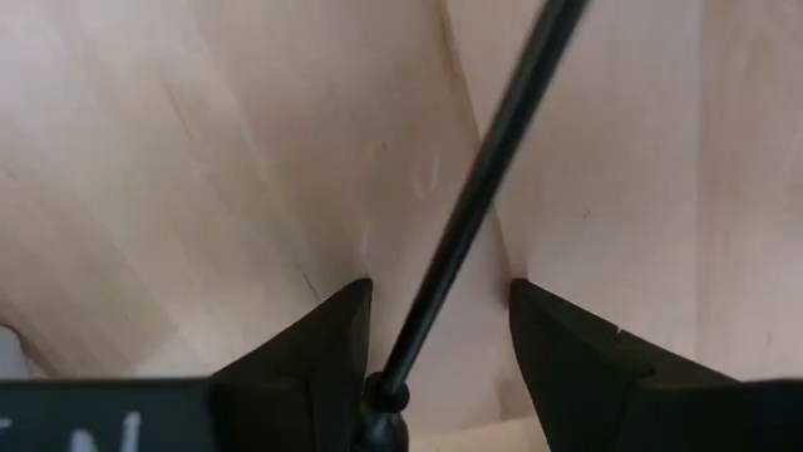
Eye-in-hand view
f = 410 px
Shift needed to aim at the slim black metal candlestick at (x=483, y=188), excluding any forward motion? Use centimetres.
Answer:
Right 0.9cm, up 3.1cm
